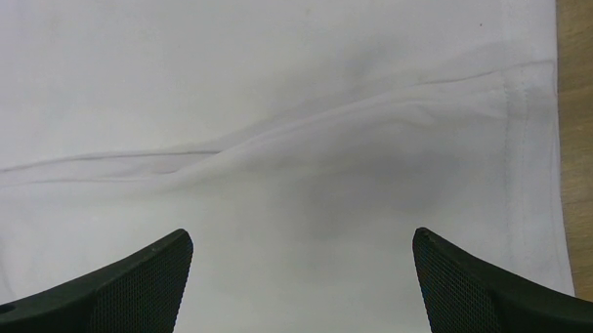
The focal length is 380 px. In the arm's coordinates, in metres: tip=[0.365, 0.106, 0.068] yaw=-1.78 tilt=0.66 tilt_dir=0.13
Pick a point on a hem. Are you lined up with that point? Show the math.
Hem: pixel (528, 126)
Where the gripper would land if lowered straight down: (328, 199)
Gap right in the image ≈ 0.090 m
Gap up in the image ≈ 0.040 m
Image right, in the arm's axes = (cos(yaw), sin(yaw)) = (cos(-1.78), sin(-1.78)) = (-0.208, -0.978)
Image up, in the arm's axes = (-sin(yaw), cos(yaw)) = (0.978, -0.208)
Move = gap right * image right + gap up * image up = 0.090 * (-0.208, -0.978) + 0.040 * (0.978, -0.208) = (0.020, -0.096) m
New position = tip + move = (0.365, 0.106) + (0.020, -0.096) = (0.385, 0.010) m
Length of the move = sqrt(0.020^2 + (-0.096)^2) = 0.098 m
Lined up (within 0.02 m)? 0.098 >= 0.02, so no
